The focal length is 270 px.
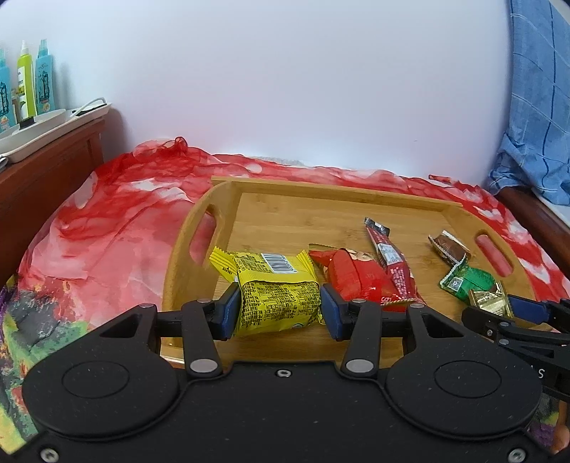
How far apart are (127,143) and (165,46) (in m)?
0.240

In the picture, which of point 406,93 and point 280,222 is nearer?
point 280,222

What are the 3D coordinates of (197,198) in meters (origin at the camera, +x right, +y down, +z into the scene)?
(-0.113, -0.035, 0.337)

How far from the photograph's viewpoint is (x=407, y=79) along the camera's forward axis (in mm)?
457

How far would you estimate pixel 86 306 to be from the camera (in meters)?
0.177

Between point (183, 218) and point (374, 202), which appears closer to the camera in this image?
point (183, 218)

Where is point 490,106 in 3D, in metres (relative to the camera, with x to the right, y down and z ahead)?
(0.521, -0.296, 0.466)

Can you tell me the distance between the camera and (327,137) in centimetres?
53.9

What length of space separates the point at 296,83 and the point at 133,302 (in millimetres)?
471

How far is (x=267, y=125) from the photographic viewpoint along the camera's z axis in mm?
523

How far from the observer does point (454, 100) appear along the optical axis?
0.473 metres

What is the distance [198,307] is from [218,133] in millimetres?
500

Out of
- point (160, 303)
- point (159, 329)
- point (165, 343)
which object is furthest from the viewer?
point (160, 303)

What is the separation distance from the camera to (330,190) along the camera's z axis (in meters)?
0.345

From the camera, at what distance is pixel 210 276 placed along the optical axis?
0.698 ft

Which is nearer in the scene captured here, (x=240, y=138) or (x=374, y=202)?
(x=374, y=202)

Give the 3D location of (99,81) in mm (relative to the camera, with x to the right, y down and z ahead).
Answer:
(-419, -327, 431)

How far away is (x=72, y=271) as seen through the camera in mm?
211

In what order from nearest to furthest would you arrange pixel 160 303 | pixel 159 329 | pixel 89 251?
1. pixel 159 329
2. pixel 160 303
3. pixel 89 251

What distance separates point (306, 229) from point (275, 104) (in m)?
0.327

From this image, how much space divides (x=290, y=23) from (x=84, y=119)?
433mm

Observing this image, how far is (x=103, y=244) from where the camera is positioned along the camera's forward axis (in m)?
0.250

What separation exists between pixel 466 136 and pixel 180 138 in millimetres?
678
